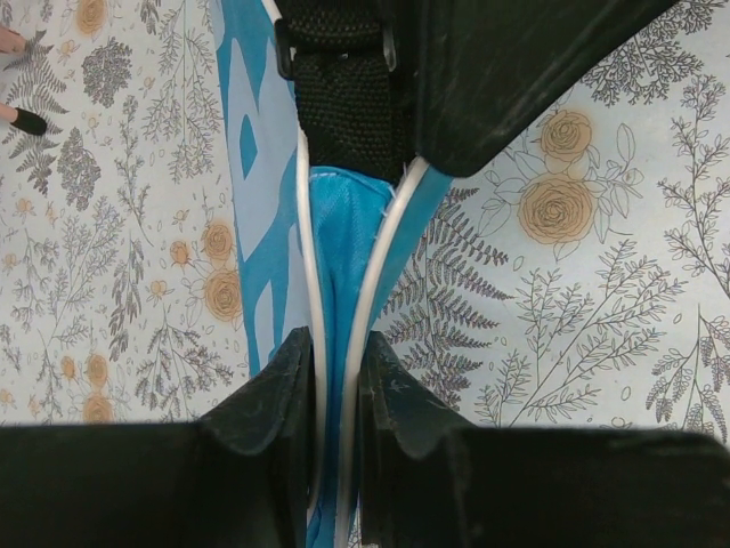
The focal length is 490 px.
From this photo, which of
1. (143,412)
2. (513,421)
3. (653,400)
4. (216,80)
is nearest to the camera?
(653,400)

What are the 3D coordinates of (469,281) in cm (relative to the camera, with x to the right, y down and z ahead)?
(6.3, 0.5, 29.8)

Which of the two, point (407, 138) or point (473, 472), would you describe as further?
point (407, 138)

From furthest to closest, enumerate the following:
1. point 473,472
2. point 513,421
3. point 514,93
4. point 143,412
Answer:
1. point 143,412
2. point 513,421
3. point 514,93
4. point 473,472

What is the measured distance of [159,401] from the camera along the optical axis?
397mm

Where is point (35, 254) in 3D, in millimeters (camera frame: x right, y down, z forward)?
(-317, -19, 459)

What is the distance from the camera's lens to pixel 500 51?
79 mm

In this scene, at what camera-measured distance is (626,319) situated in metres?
0.266

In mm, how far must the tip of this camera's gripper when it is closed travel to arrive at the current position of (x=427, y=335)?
167

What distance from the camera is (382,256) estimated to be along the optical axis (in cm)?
10.4

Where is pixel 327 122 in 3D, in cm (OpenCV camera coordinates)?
(-0.8, -3.2, 10.3)

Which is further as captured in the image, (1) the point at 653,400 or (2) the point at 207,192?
(2) the point at 207,192

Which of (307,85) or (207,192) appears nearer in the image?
(307,85)

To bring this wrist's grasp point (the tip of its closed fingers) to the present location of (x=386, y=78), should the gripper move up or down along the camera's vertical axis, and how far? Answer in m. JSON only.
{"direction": "up", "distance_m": 0.060}

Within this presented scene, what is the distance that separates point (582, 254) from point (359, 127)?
0.692 ft

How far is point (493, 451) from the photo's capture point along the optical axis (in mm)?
33

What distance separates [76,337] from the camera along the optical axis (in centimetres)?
43.7

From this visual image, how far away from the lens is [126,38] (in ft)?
1.343

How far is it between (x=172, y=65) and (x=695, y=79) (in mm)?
357

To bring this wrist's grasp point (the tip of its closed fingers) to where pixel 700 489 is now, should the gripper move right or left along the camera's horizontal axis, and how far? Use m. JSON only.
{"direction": "right", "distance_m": 0.029}

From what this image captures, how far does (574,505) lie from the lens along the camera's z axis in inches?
1.22

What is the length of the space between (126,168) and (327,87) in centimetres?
37.0

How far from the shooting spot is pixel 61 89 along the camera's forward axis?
1.453 feet

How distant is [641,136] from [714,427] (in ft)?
0.505

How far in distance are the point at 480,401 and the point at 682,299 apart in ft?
0.394

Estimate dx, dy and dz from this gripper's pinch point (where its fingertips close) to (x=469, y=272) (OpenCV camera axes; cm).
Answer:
(7.0, -2.1, 14.9)

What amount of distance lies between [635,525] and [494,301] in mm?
269
